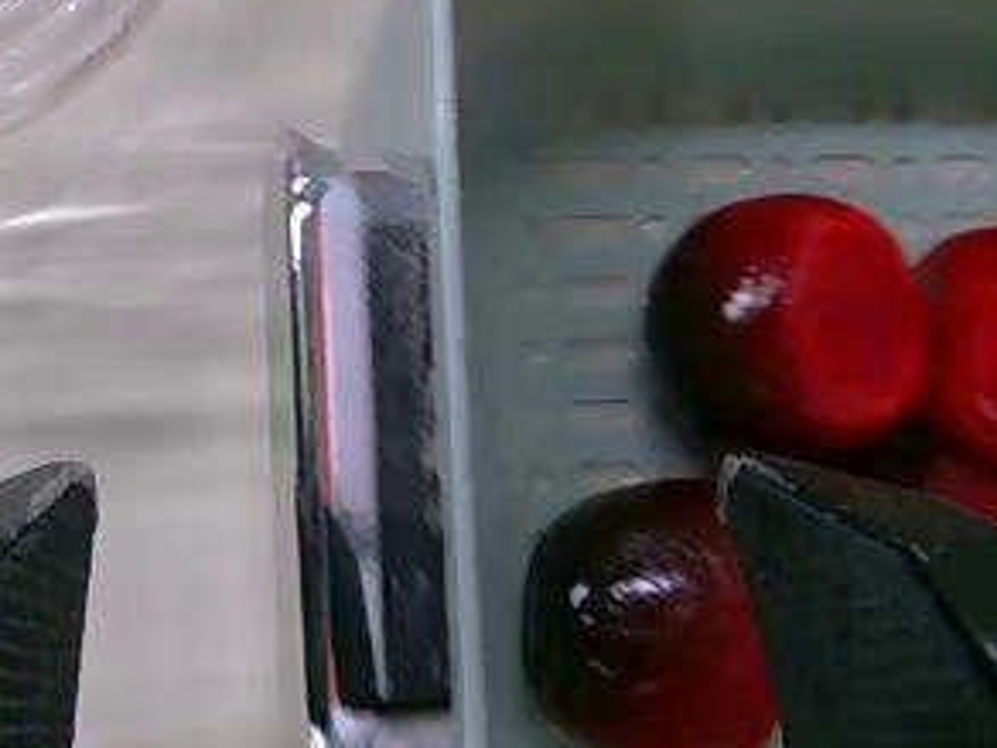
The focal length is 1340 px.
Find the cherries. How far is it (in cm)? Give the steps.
Pixel: (793, 329)
Edges: (660, 354), (924, 301)
Size in pixels = √((924 − 660)² + (354 − 301)²) = 269 px
True size ≈ 3.0 cm
Depth = focal length × true size ÷ size in pixels = 1340 × 3.0 ÷ 269 = 14.9 cm
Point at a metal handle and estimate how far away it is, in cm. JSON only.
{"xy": [370, 473], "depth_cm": 9.4}
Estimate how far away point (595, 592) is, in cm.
14.7
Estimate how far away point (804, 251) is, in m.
0.148
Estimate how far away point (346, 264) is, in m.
0.097
